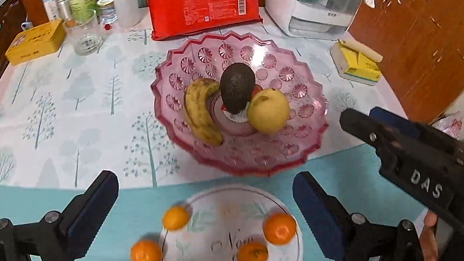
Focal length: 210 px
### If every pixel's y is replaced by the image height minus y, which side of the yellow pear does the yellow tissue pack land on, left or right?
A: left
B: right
B

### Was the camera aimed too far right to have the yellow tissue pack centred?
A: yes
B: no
B

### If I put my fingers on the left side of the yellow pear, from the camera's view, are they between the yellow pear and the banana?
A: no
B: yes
B

